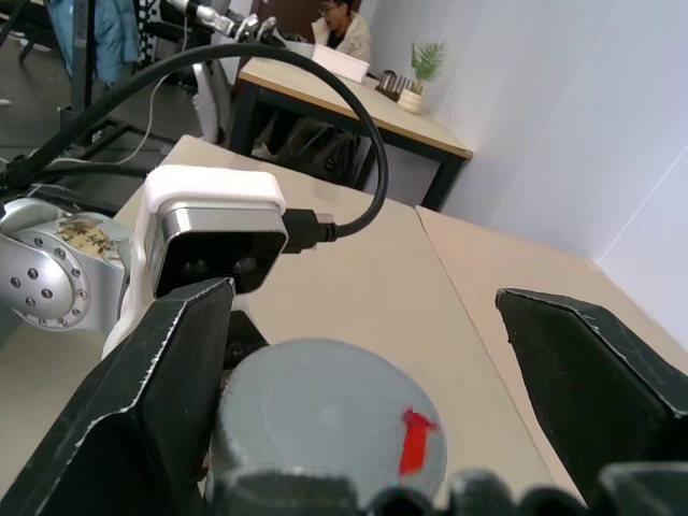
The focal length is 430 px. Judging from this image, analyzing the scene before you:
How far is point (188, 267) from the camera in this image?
13.8 cm

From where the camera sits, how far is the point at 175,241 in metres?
0.127

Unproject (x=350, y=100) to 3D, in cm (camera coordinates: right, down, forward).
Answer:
(0.8, -8.4, 23.1)

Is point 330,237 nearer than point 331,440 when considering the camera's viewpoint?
No

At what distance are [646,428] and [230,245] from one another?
0.379 feet

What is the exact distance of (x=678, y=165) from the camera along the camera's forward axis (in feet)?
2.633

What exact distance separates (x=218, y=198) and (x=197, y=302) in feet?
0.218

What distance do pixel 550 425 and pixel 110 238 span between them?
22.8cm

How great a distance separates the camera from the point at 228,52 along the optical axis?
0.544 ft

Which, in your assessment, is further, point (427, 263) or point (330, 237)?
point (427, 263)

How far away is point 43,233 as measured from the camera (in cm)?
21.2

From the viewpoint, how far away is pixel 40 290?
21.3cm

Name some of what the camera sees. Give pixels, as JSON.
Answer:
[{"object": "person", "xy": [342, 32]}, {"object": "potted plant", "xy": [421, 65]}]

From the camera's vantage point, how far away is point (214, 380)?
0.265ft

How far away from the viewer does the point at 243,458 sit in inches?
2.75

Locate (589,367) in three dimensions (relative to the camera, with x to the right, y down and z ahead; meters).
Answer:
(0.043, 0.019, 0.071)

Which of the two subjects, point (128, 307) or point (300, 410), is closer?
point (300, 410)
